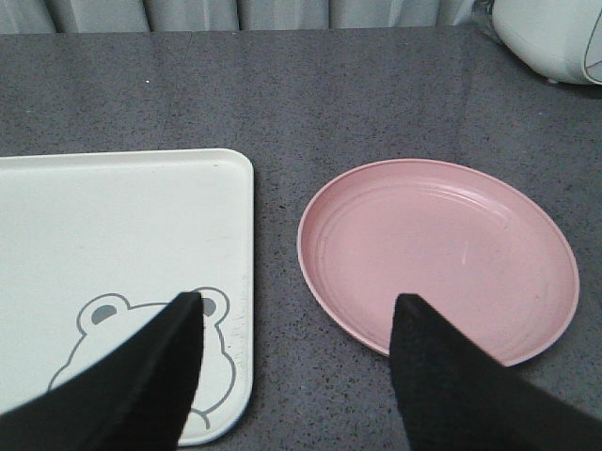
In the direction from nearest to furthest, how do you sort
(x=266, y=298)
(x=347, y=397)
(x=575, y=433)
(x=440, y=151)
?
(x=575, y=433)
(x=347, y=397)
(x=266, y=298)
(x=440, y=151)

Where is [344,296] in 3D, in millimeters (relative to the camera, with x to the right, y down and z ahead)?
(31, 61, 337)

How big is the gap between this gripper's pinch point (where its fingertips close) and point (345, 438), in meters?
0.188

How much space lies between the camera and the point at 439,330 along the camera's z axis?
97mm

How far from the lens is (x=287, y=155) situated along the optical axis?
18.21 inches

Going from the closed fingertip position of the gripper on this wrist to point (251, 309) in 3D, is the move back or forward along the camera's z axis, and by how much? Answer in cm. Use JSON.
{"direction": "forward", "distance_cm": 20.0}

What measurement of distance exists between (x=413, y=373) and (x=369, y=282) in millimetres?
247

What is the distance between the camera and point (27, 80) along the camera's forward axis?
1.867 ft

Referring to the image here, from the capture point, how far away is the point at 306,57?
610 mm

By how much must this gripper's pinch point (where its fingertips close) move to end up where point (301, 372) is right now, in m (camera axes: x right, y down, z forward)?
(0.000, 0.074, 0.183)

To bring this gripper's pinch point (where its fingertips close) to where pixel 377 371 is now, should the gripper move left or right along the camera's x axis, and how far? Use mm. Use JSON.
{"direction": "right", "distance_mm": 49}

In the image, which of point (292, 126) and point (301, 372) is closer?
point (301, 372)

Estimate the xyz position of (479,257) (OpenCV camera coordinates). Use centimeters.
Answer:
(13.7, 3.6, 36.3)

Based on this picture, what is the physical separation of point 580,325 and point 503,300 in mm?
53

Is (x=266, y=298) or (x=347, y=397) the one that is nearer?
(x=347, y=397)

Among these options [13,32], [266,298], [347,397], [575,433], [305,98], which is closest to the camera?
[575,433]

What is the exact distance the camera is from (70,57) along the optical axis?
2.003 ft

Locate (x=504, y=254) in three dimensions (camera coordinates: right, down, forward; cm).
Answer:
(15.7, 3.3, 36.4)

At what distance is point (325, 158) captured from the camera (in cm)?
45.9

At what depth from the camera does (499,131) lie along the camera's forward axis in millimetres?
492

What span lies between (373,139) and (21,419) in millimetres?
444

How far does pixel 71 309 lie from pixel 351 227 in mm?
217

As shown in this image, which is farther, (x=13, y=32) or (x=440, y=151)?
(x=13, y=32)

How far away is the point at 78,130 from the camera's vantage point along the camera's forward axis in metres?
0.493

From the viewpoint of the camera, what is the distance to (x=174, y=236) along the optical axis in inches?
15.00

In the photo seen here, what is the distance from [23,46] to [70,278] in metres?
0.440

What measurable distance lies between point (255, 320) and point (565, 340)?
0.212m
